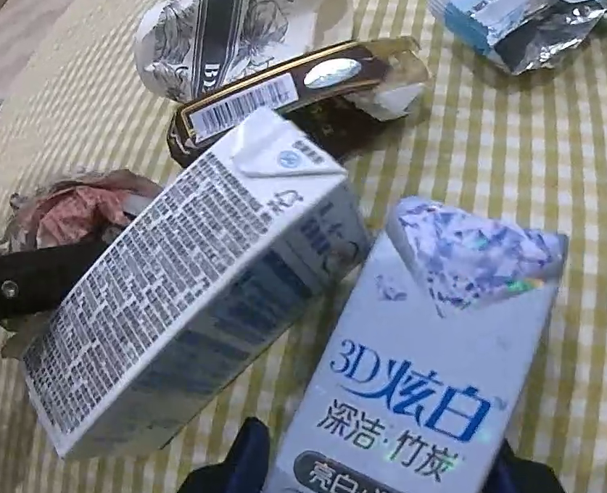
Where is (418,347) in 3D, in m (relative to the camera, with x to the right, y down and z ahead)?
(0.025, 0.022, 0.094)

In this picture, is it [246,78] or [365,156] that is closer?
[246,78]

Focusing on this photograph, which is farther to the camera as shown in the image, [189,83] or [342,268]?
[189,83]

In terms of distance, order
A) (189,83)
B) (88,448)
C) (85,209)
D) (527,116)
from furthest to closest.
(189,83), (527,116), (85,209), (88,448)

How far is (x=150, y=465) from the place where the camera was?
145 mm

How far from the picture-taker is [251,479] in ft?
0.298

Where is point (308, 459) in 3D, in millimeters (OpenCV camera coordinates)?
(0, 48, 93)

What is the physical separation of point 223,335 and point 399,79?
3.90 inches

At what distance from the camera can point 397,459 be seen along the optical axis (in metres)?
0.086

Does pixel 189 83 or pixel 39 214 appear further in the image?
pixel 189 83

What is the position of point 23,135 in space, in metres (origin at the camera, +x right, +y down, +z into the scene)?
(-0.203, -0.087, 0.270)

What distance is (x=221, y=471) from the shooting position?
87 millimetres

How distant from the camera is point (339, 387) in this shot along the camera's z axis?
0.321 feet

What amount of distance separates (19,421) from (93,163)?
13.6cm

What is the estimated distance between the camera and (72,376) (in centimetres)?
11.2

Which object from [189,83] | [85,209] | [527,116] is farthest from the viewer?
[189,83]

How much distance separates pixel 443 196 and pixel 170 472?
0.140 m

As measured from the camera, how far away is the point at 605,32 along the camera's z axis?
0.537 ft

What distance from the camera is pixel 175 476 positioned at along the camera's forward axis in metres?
0.141

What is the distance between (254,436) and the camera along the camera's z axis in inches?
3.96

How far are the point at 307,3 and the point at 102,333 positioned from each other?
0.154 metres

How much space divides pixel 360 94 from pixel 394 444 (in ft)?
0.358
